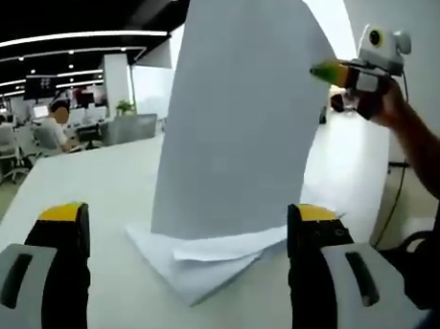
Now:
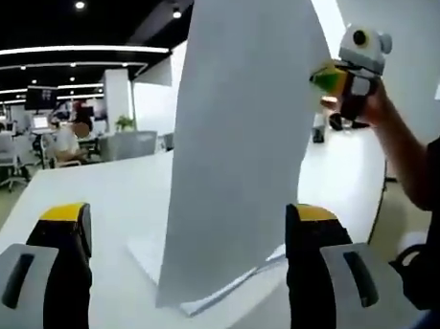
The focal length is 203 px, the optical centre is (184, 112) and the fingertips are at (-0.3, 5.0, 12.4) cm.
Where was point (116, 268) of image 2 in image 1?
[115, 250]
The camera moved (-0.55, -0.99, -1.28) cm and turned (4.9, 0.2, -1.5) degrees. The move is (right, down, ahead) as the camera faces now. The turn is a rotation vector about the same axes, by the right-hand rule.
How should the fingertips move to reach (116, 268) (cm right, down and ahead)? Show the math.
Same point in image 1: (115, 250)
Lens distortion: too large to triangulate
Depth by eye ≈ 24.4 cm
Right of the camera ≈ -11.2 cm
Down from the camera ≈ 25.5 cm
Offset = (right, down, depth) - fingertips = (-11.2, 25.5, 24.4) - (-0.3, 5.0, 12.4) = (-10.9, 20.5, 12.0) cm
Would the fingertips close on that exact spot? no
